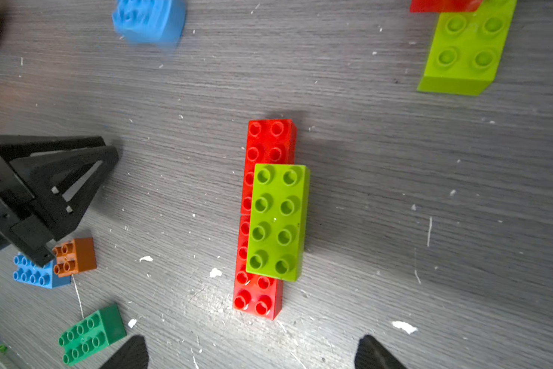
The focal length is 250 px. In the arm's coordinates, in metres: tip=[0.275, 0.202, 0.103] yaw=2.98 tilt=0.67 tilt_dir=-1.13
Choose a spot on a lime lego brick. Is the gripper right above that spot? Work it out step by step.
Lime lego brick: at (280, 194)
Spot straight below the gripper: (310, 289)
Offset right in the picture ≈ -0.009 m
Offset up in the picture ≈ 0.059 m
Picture right, in the arm's axes = (cos(yaw), sin(yaw)) = (cos(2.98), sin(2.98)) = (-0.987, 0.161)
Picture up, in the arm's axes = (-sin(yaw), cos(yaw)) = (-0.161, -0.987)
Move = offset right × picture right + offset up × picture up = -0.009 × (-0.987, 0.161) + 0.059 × (-0.161, -0.987) = (-0.001, -0.060) m
New position = tip + move = (0.275, 0.202) + (-0.001, -0.060) = (0.274, 0.142) m
Distance to move = √((-0.001)² + (-0.060)²) = 0.060 m
Lined up (within 0.02 m)? 0.060 ≥ 0.02, so no
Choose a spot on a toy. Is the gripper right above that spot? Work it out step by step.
Toy: at (98, 331)
Spot straight below the gripper: (310, 289)
Offset right in the picture ≈ -0.195 m
Offset up in the picture ≈ -0.052 m
Picture right, in the arm's axes = (cos(yaw), sin(yaw)) = (cos(2.98), sin(2.98)) = (-0.987, 0.161)
Picture up, in the arm's axes = (-sin(yaw), cos(yaw)) = (-0.161, -0.987)
Move = offset right × picture right + offset up × picture up = -0.195 × (-0.987, 0.161) + (-0.052) × (-0.161, -0.987) = (0.201, 0.020) m
New position = tip + move = (0.275, 0.202) + (0.201, 0.020) = (0.476, 0.222) m
Distance to move = √(0.201² + 0.020²) = 0.202 m
Lined up (within 0.02 m)? 0.202 ≥ 0.02, so no
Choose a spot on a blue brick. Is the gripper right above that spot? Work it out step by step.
Blue brick: at (36, 275)
Spot straight below the gripper: (310, 289)
Offset right in the picture ≈ -0.289 m
Offset up in the picture ≈ -0.010 m (measured parallel to the ground, though from here the point appears above the landing spot)
Picture right, in the arm's axes = (cos(yaw), sin(yaw)) = (cos(2.98), sin(2.98)) = (-0.987, 0.161)
Picture up, in the arm's axes = (-sin(yaw), cos(yaw)) = (-0.161, -0.987)
Move = offset right × picture right + offset up × picture up = -0.289 × (-0.987, 0.161) + (-0.010) × (-0.161, -0.987) = (0.287, -0.037) m
New position = tip + move = (0.275, 0.202) + (0.287, -0.037) = (0.562, 0.165) m
Distance to move = √(0.287² + (-0.037)²) = 0.289 m
Lined up (within 0.02 m)? 0.289 ≥ 0.02, so no
